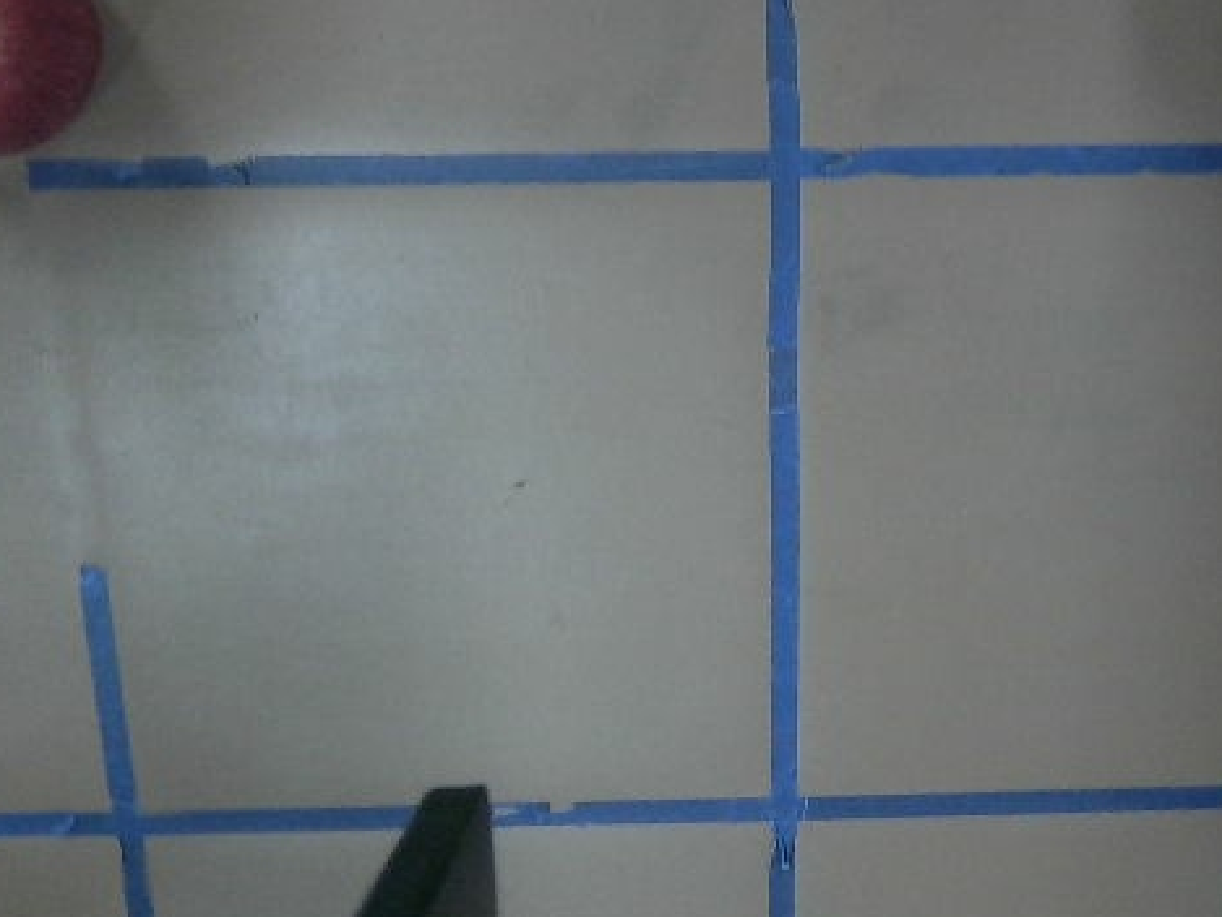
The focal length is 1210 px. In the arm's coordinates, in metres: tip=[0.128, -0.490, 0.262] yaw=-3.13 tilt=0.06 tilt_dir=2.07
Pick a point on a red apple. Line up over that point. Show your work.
Red apple: pixel (14, 35)
Where the gripper would land: (779, 416)
Error right in the picture ≈ -0.215 m
Error up in the picture ≈ 0.125 m
Picture right, in the arm's axes = (cos(yaw), sin(yaw)) = (cos(-3.13), sin(-3.13)) = (-1.000, -0.012)
Picture up, in the arm's axes = (-sin(yaw), cos(yaw)) = (0.012, -1.000)
Move = error right × picture right + error up × picture up = -0.215 × (-1.000, -0.012) + 0.125 × (0.012, -1.000) = (0.216, -0.122) m
New position = tip + move = (0.128, -0.490) + (0.216, -0.122) = (0.344, -0.612) m
Length of the move = √(0.216² + (-0.122)²) = 0.248 m
Lined up already (within 0.02 m)? 0.248 ≥ 0.02, so no
